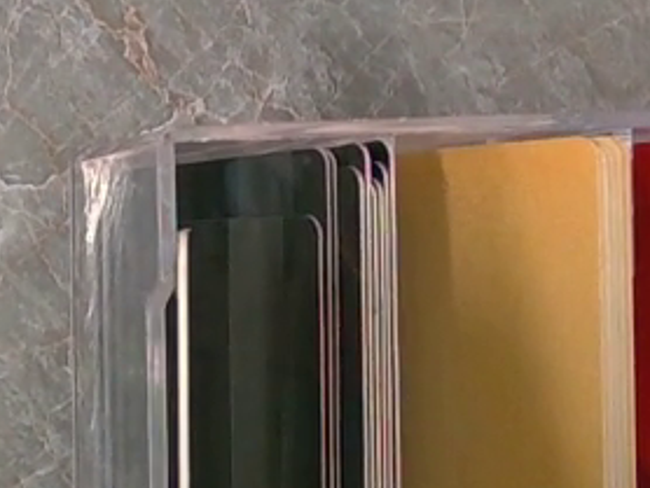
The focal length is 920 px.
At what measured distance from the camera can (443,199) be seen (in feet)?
0.47

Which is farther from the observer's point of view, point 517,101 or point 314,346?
point 517,101

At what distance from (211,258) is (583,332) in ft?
0.18

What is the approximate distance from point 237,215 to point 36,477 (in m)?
0.08

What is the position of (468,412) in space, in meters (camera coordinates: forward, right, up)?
(0.140, 0.021, -0.025)

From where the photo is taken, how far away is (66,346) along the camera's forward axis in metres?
0.18

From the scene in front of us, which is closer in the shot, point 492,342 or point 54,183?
point 492,342

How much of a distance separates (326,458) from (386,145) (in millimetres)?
46

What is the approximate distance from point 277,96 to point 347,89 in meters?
0.01

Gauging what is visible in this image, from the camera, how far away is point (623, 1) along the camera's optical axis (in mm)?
198

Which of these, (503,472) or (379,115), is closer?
(503,472)

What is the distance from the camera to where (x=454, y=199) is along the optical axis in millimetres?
141

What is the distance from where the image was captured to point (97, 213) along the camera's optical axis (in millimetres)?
179

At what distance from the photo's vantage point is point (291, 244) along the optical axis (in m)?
0.13

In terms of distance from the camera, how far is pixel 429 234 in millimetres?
142

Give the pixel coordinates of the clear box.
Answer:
(129,349)

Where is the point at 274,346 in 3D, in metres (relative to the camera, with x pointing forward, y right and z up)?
(0.134, -0.008, -0.015)

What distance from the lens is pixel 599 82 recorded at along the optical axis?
0.647 feet
